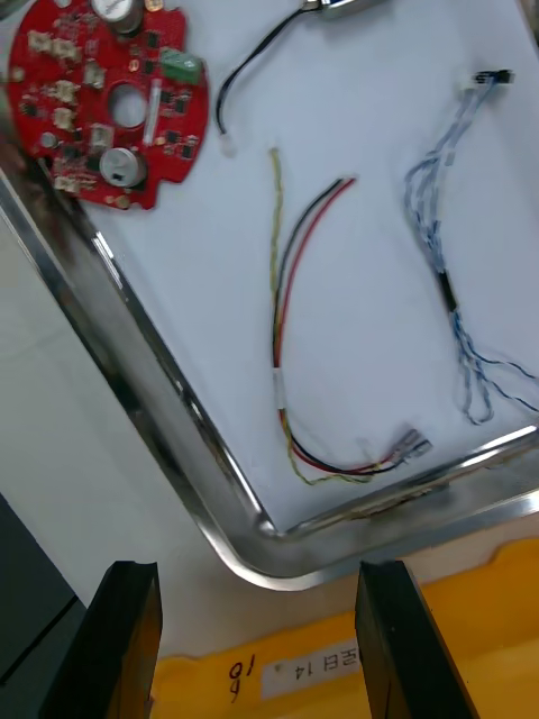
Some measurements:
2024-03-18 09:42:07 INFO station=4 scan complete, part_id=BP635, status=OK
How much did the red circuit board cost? Can't tell from the photo.
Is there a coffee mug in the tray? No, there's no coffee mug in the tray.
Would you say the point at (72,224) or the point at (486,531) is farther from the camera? It would be the point at (486,531).
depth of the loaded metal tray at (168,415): Close to 23.2 cm.
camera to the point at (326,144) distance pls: 20.2 cm.
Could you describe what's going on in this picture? A shiny metal tray with a white bottom holds a red circuit board and several bundles of thin wires, some with connectors on their ends. Two dark gripper fingers reach in from the bottom edge, and something yellow with a handwritten label lies below the tray.
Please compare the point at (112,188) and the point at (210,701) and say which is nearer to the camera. Should be the point at (112,188).
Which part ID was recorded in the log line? The recorded part ID is BP635.
